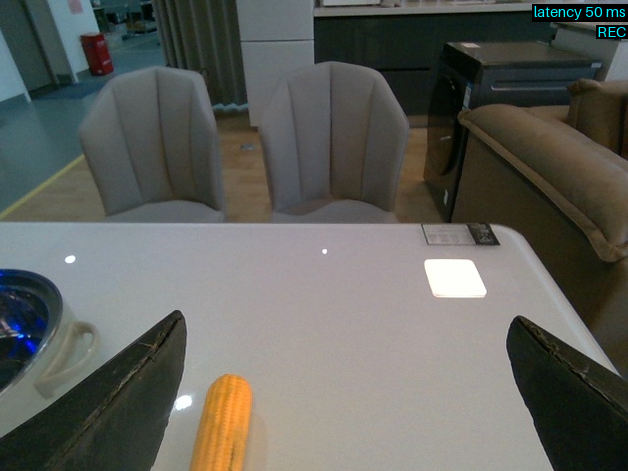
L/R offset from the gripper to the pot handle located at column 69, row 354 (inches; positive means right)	-9.8
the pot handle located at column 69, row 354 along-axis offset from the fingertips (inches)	7.7
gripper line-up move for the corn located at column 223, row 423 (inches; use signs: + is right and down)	[-3.8, 10.8]
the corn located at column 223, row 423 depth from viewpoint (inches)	14.8
